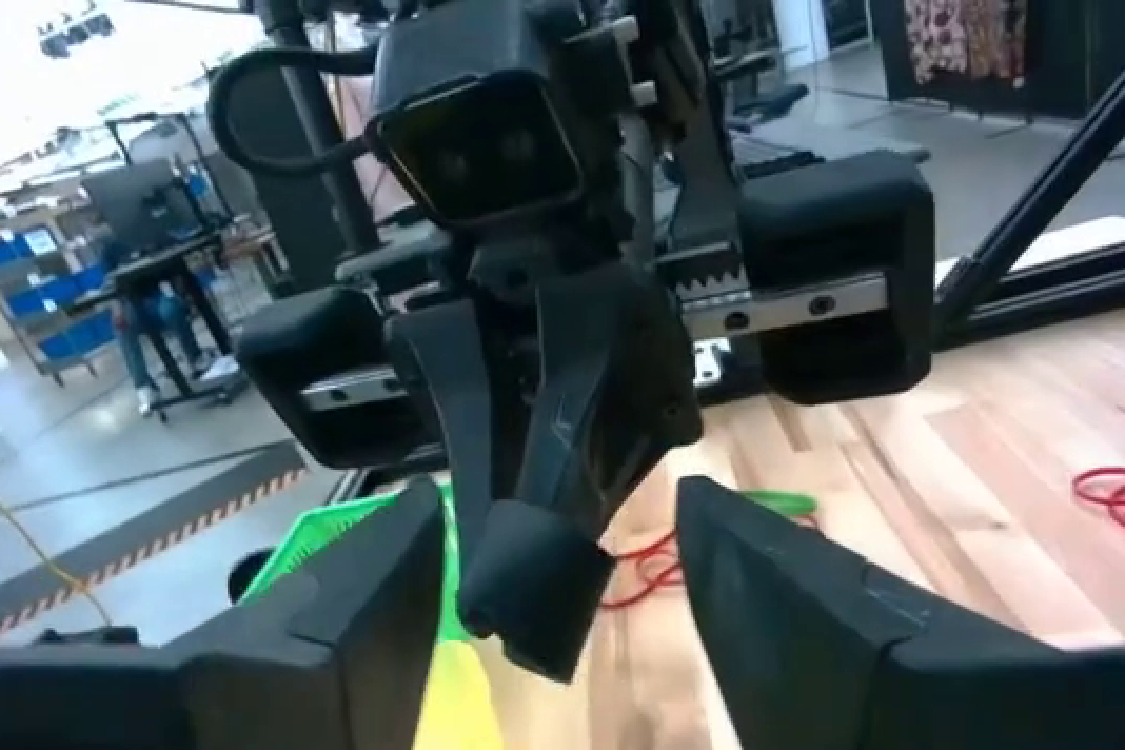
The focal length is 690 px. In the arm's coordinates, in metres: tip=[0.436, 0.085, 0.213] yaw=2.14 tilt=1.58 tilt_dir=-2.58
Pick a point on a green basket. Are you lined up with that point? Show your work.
Green basket: pixel (306, 529)
Going straight down, the gripper lands at: (583, 558)
Gap right in the image ≈ -0.216 m
Gap up in the image ≈ 0.343 m
Image right, in the arm's axes = (cos(yaw), sin(yaw)) = (cos(2.14), sin(2.14)) = (-0.539, 0.842)
Image up, in the arm's axes = (-sin(yaw), cos(yaw)) = (-0.842, -0.539)
Move = gap right × image right + gap up × image up = -0.216 × (-0.539, 0.842) + 0.343 × (-0.842, -0.539) = (-0.172, -0.367) m
New position = tip + move = (0.436, 0.085) + (-0.172, -0.367) = (0.264, -0.282) m
Length of the move = √((-0.172)² + (-0.367)²) = 0.405 m
Lined up (within 0.02 m)? 0.405 ≥ 0.02, so no
